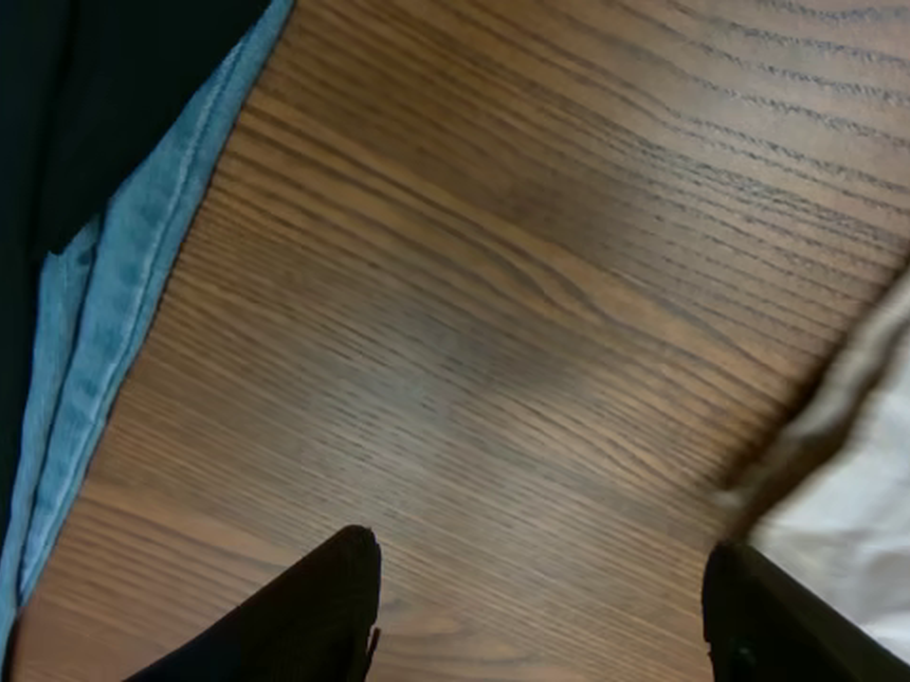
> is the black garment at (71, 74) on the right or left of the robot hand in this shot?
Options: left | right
left
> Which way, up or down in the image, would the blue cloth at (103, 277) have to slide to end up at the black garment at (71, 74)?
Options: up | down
up
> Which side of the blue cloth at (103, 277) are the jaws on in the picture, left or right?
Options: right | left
right
